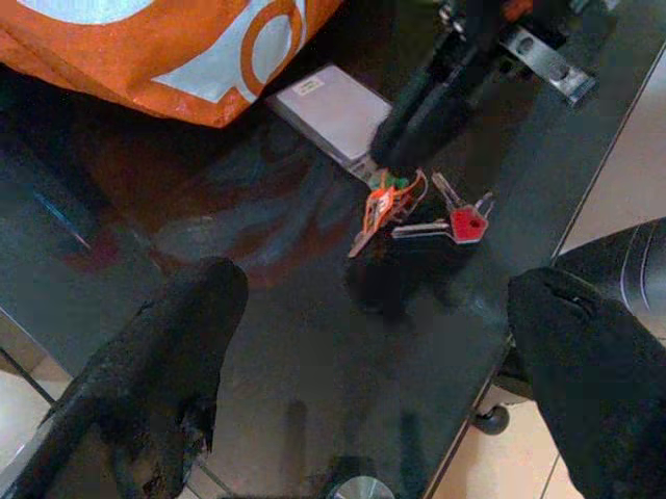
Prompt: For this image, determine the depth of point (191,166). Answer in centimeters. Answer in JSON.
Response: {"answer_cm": 24.7}

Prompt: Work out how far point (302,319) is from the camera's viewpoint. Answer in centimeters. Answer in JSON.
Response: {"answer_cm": 20.5}

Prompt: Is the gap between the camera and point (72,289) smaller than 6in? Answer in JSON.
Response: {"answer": false}

